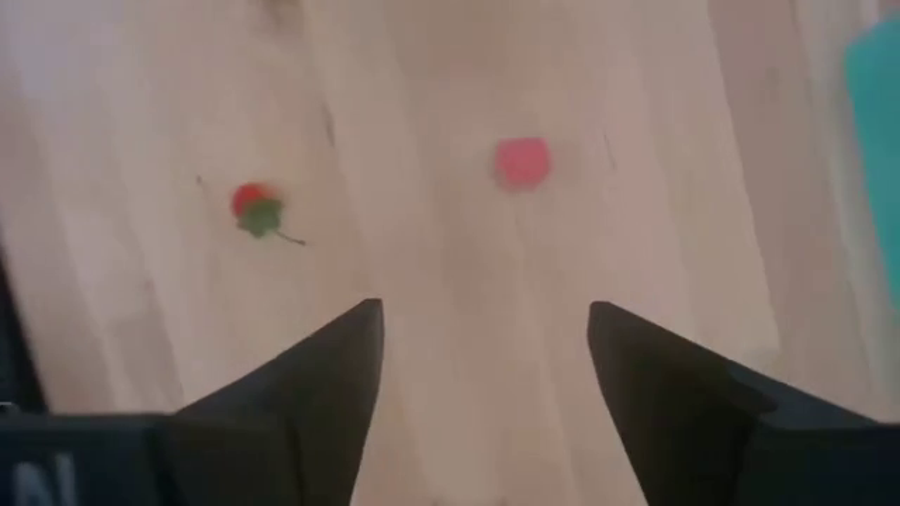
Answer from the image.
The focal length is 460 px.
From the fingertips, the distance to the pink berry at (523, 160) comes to 7 inches.
